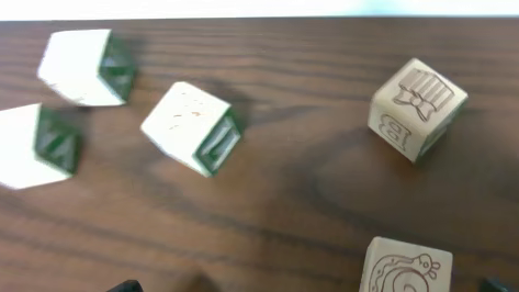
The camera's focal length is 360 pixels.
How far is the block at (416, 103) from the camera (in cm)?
16.5
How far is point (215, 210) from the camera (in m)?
0.18
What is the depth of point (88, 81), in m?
0.18
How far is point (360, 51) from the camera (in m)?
0.21
